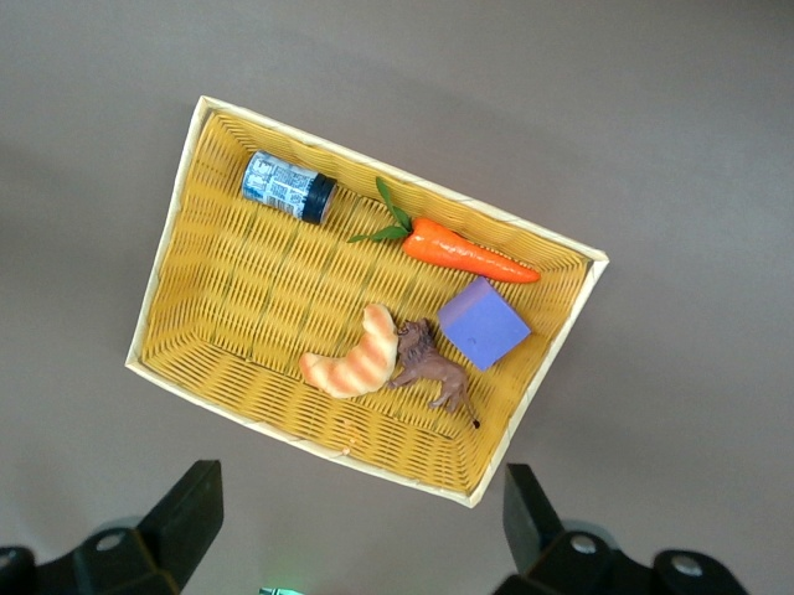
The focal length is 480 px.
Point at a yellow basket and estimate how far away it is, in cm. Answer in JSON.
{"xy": [254, 285], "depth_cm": 51.5}
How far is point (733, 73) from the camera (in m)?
0.446
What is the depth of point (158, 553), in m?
0.111
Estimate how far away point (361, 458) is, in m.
0.496
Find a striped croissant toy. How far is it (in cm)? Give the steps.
Pixel: (354, 374)
Opposite edges: (319, 388), (394, 331)
Size in the image = √((394 - 319)² + (388 - 331)²) = 94 px
Real size ≈ 10.0 cm
Distance from the camera = focal length · real size / size in the image = 480 · 10.0 / 94 = 51.1 cm
